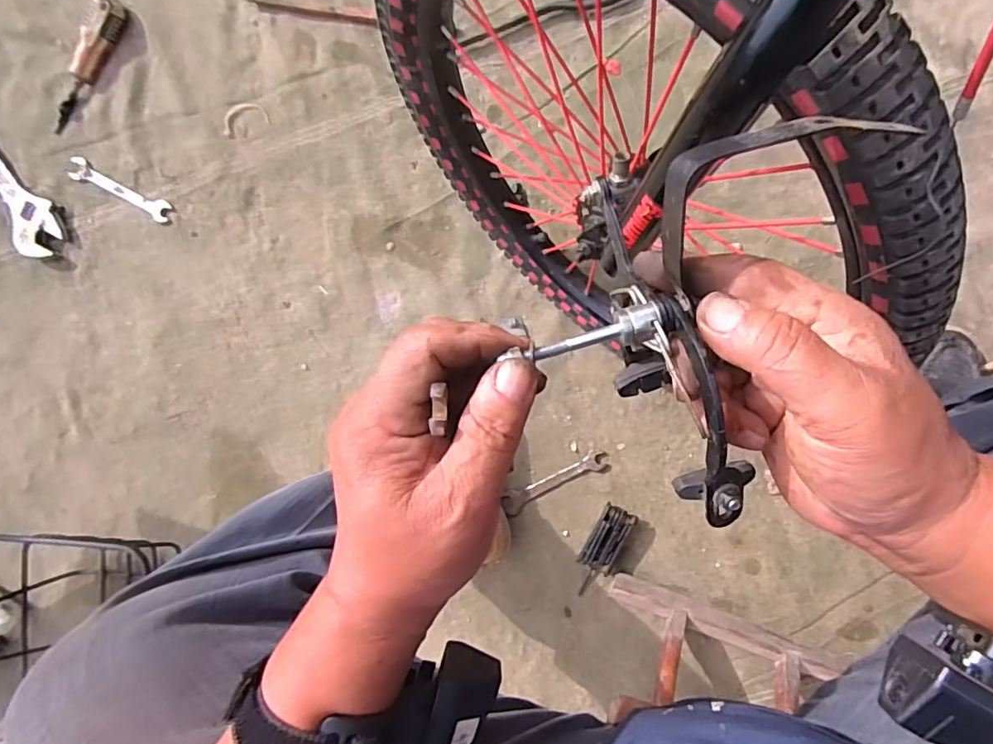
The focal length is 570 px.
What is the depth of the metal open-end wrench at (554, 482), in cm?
74.1
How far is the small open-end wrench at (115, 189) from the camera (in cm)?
74.1
